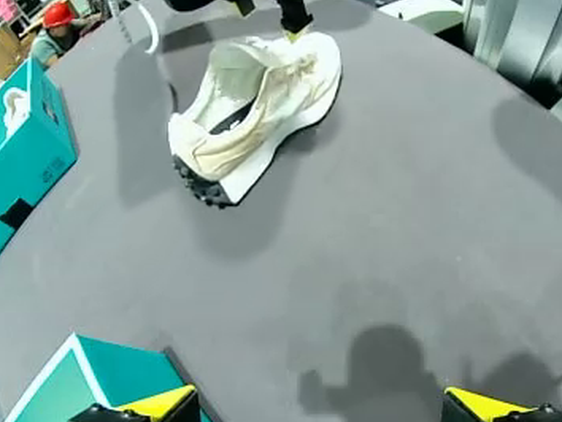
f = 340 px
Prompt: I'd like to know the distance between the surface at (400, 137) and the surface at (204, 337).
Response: About 33 cm.

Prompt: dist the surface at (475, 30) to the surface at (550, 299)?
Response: About 77 cm.

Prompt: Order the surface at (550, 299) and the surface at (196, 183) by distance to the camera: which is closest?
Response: The surface at (550, 299).

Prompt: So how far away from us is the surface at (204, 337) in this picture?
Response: About 33 cm.

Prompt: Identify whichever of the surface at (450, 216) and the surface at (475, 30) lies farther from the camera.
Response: The surface at (475, 30).

